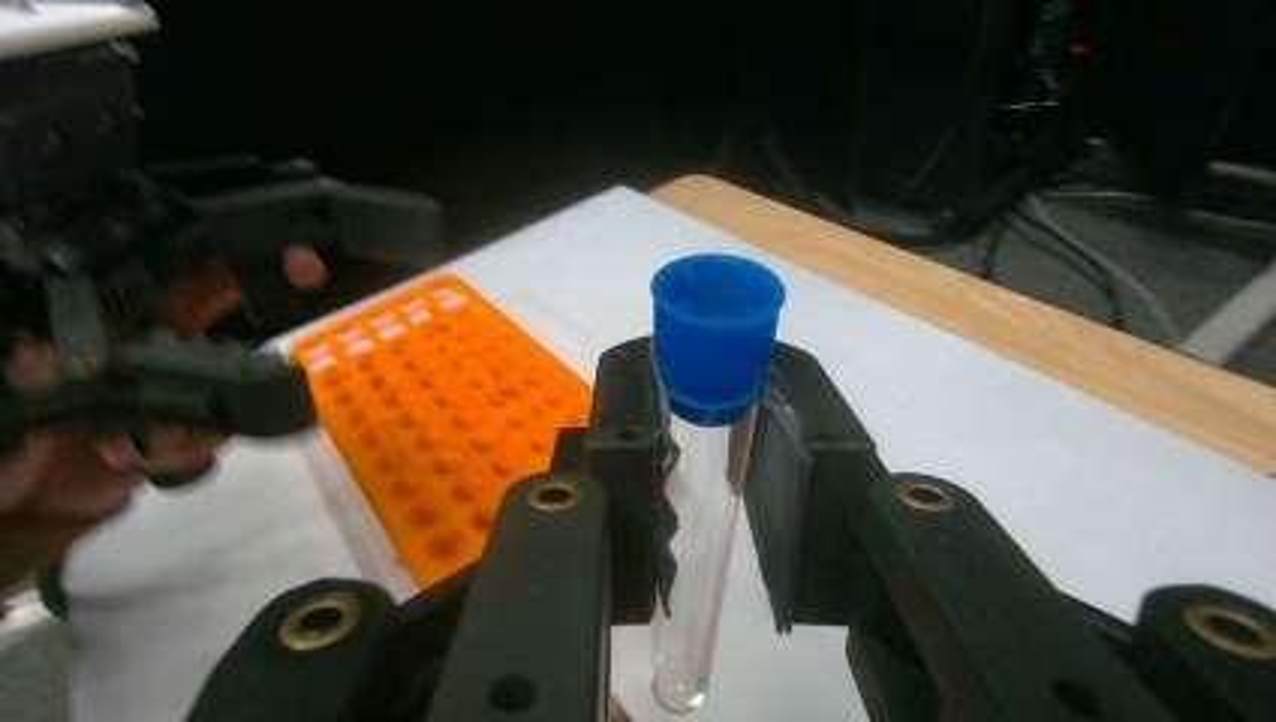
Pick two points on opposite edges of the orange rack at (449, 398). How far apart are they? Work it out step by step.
Physical size ≈ 12.1 cm
Edge pixels: (349, 471), (551, 359)
Size in the image = √((551 - 349)² + (471 - 359)²) = 231 px
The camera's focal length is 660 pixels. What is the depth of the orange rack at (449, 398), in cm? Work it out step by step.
Depth = focal length × physical size / size in the image = 660 × 12.1 / 231 = 34.6 cm
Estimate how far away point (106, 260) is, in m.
0.182
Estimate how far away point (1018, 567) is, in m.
0.056
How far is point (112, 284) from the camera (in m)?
0.177
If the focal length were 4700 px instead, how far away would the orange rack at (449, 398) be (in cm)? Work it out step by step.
Depth = focal length × physical size / size in the image = 4700 × 12.1 / 231 = 246.2 cm
